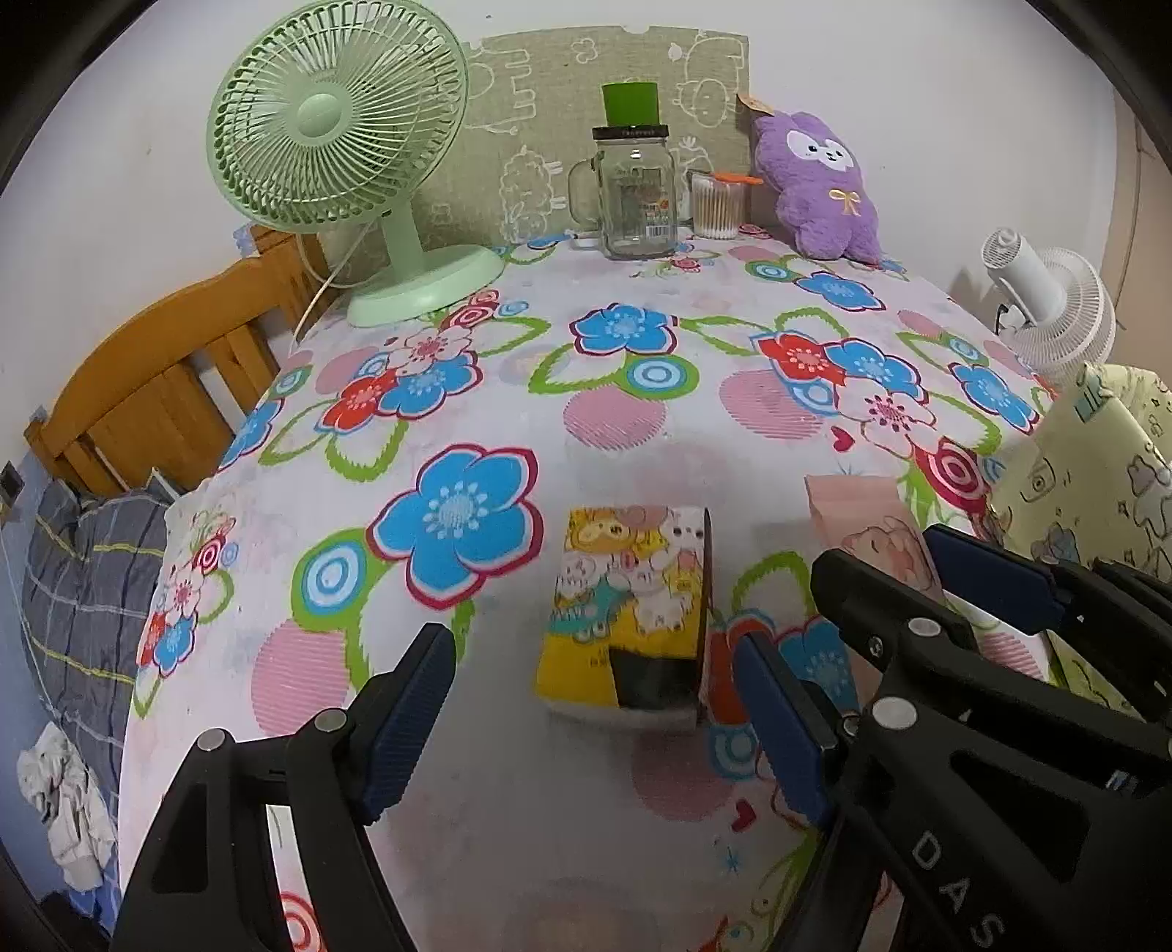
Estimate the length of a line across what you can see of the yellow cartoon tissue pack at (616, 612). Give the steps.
Physical span ≈ 4.6 cm
Endpoints: (552, 607), (705, 621)
Span in the image = √((705 - 552)² + (621 - 607)²) = 154 px
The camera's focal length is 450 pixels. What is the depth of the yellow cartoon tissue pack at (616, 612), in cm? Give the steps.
Depth = focal length · physical span / span in the image = 450 · 4.6 / 154 = 13.4 cm
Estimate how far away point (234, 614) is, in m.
0.17
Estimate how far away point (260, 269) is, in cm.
38.8
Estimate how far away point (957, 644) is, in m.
0.06
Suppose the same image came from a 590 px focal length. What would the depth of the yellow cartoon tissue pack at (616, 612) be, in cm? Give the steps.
Depth = focal length · physical span / span in the image = 590 · 4.6 / 154 = 17.6 cm
